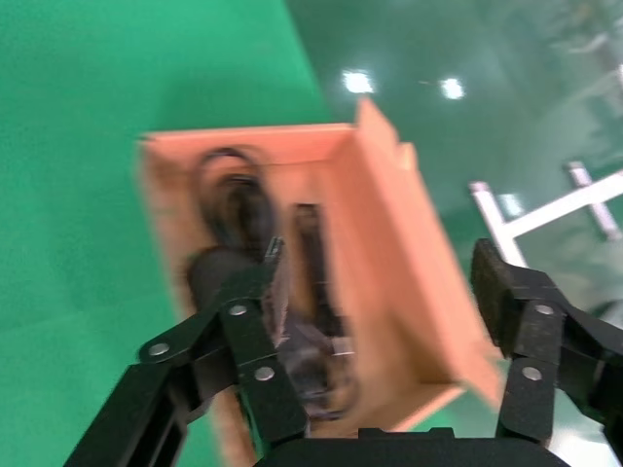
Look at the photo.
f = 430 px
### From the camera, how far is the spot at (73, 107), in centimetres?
I'd estimate 33.2 cm.

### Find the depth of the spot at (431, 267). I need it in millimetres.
Depth: 368 mm.

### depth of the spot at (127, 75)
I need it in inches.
The spot at (127, 75) sits about 14.3 in away.

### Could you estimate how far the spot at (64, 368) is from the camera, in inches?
That's 10.3 in.

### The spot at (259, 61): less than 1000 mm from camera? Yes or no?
Yes

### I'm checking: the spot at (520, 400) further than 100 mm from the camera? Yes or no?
No

